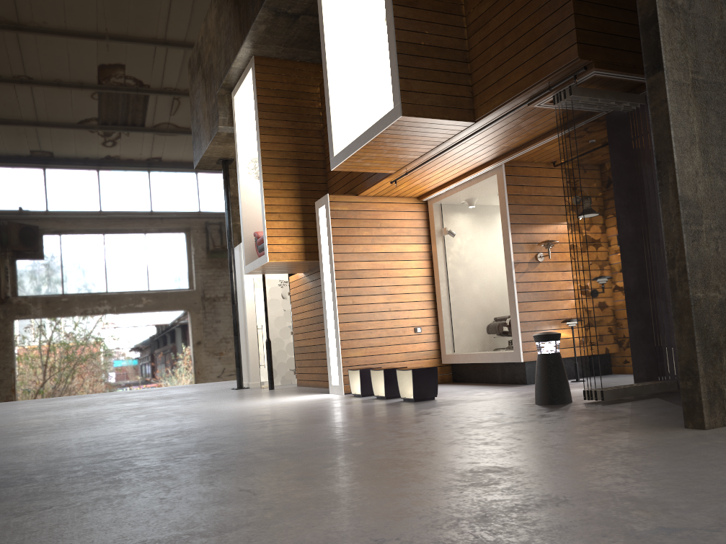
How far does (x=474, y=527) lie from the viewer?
89.9 inches

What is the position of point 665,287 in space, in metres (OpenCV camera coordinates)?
(2.98, 0.15, 6.31)

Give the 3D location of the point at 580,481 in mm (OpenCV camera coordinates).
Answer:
(990, 954, 2861)

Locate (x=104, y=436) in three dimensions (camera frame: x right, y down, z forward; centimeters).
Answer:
(-263, 167, 640)

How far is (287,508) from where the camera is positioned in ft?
9.17

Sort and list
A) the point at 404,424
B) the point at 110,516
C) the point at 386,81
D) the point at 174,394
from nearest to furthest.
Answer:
the point at 110,516 < the point at 404,424 < the point at 386,81 < the point at 174,394

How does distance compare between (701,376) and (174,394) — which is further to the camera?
(174,394)

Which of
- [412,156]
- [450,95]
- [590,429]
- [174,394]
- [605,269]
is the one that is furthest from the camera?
[174,394]

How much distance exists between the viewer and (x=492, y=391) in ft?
26.3

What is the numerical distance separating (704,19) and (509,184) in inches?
172

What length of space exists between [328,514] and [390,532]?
1.39 feet

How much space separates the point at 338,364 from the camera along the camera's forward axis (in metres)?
9.66

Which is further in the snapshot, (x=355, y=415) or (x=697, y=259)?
(x=355, y=415)

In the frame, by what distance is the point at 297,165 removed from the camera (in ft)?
36.2

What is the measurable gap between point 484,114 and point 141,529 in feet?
18.5

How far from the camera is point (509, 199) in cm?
874

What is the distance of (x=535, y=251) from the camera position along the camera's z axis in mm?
8808

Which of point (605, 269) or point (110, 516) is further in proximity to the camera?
point (605, 269)

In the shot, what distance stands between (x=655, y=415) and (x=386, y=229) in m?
6.02

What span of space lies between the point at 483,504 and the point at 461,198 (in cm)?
799

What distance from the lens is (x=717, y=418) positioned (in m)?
4.01

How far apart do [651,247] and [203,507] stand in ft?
16.7

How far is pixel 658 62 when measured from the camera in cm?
426
